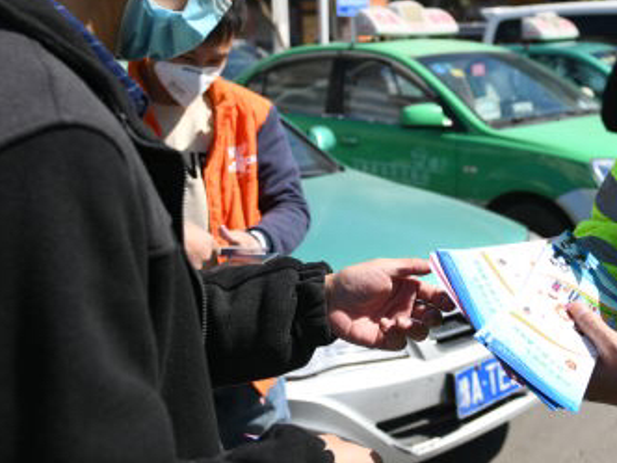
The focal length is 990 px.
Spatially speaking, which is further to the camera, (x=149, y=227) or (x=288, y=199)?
(x=288, y=199)

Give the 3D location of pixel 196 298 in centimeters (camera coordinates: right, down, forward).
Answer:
(-14, 8, 126)

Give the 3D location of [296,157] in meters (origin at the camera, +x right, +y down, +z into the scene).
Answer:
(-0.06, -0.37, 5.01)

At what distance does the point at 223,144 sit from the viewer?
3.48m

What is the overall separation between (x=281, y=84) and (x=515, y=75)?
169 centimetres

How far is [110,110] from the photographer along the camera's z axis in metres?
1.16

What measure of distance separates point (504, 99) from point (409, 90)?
641mm

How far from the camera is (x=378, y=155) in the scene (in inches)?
259

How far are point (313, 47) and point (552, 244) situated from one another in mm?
5366

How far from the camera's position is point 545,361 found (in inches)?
56.7

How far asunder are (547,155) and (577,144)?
23 cm

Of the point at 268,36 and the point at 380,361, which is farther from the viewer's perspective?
the point at 268,36

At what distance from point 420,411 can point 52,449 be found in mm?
2722

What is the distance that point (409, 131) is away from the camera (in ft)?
21.0

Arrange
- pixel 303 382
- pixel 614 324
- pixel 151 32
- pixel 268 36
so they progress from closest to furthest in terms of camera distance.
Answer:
pixel 151 32 → pixel 614 324 → pixel 303 382 → pixel 268 36

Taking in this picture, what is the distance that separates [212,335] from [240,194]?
182 centimetres

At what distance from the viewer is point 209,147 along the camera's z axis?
346 centimetres

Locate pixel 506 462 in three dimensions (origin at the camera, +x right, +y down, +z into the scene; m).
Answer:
(0.81, 0.93, 4.07)

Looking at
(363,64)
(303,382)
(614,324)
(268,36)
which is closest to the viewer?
(614,324)

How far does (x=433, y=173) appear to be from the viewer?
628cm

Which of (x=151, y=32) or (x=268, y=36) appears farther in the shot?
(x=268, y=36)

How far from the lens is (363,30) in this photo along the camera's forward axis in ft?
35.0

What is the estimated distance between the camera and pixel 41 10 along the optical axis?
45.0 inches
